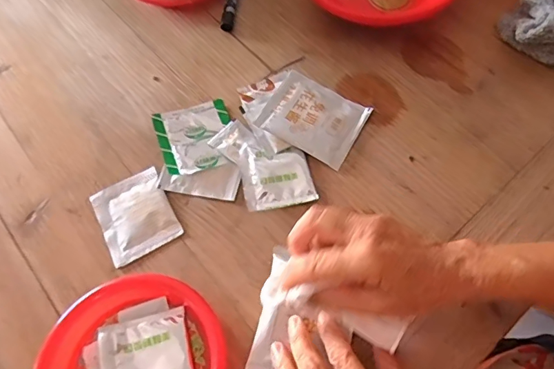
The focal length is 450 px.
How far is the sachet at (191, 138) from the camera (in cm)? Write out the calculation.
Edge pixels: (155, 136), (231, 119)
Real span ~ 7.8 cm
Span in the image = sqrt((231 - 155)**2 + (136 - 119)**2) = 78 px
Distance = focal length * real span / span in the image = 450 * 7.8 / 78 = 45.0 cm
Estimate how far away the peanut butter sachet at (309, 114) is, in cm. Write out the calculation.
Edge pixels: (264, 91), (354, 143)
Real span ~ 10.6 cm
Span in the image = sqrt((354 - 264)**2 + (143 - 91)**2) = 104 px
Distance = focal length * real span / span in the image = 450 * 10.6 / 104 = 45.9 cm
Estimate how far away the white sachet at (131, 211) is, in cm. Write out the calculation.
Edge pixels: (119, 182), (151, 253)
Real span ~ 7.3 cm
Span in the image = sqrt((151 - 119)**2 + (253 - 182)**2) = 78 px
Distance = focal length * real span / span in the image = 450 * 7.3 / 78 = 42.1 cm
